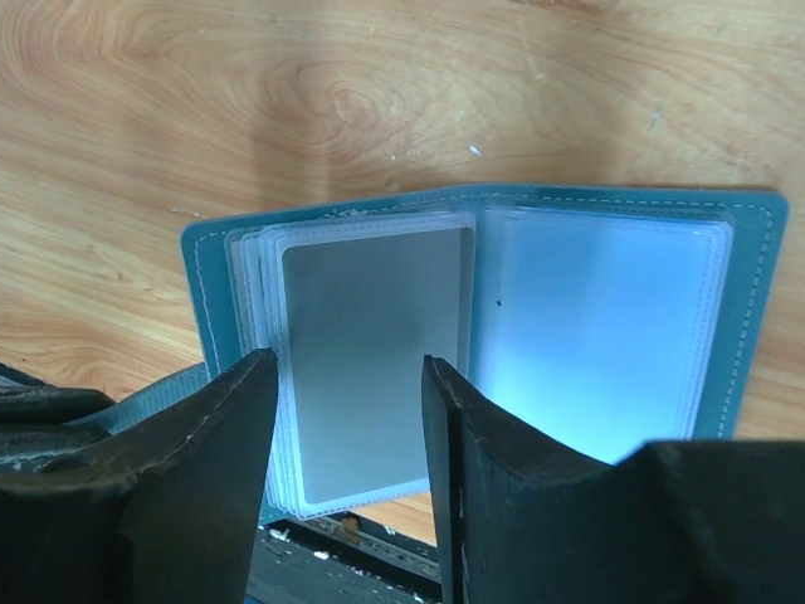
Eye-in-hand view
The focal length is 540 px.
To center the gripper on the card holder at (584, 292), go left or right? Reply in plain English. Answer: The lateral correction needed for the card holder at (584, 292) is to the right.
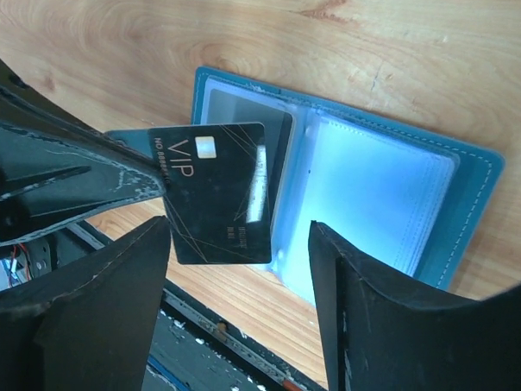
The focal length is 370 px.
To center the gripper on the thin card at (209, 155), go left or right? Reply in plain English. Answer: The lateral correction needed for the thin card at (209, 155) is to the left.
